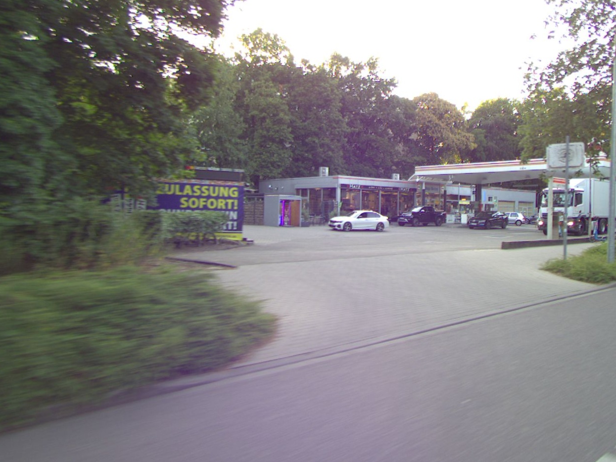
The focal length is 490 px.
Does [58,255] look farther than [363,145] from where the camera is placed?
No

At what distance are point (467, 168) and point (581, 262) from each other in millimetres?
29940

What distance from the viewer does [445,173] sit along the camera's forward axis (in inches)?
1691

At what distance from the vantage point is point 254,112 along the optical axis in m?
54.7

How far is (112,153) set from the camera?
1536cm

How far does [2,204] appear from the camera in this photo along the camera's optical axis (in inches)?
427

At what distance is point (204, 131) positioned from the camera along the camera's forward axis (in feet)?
167

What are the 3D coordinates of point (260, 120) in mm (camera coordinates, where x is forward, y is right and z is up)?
(55683, -5296, 12061)

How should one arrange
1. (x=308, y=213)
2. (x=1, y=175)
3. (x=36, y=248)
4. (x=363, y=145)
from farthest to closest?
(x=363, y=145)
(x=308, y=213)
(x=1, y=175)
(x=36, y=248)

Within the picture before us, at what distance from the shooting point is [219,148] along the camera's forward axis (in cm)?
5334

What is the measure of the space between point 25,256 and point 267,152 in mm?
54879

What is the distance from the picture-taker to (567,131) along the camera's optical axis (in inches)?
548

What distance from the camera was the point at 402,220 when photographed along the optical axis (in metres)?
43.7

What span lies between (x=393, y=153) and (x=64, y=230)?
6594 cm

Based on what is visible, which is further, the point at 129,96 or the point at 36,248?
the point at 129,96

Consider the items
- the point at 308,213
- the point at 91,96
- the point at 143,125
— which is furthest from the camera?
the point at 308,213

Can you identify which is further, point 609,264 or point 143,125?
point 143,125

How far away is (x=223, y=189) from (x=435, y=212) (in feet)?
87.7

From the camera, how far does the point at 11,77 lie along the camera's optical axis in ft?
34.1

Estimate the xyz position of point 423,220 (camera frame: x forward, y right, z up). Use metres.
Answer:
(43.69, 10.43, 0.92)

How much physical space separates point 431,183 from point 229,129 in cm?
2159

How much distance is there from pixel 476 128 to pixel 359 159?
19418 mm

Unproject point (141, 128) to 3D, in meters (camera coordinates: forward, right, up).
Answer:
(16.72, -5.54, 3.30)
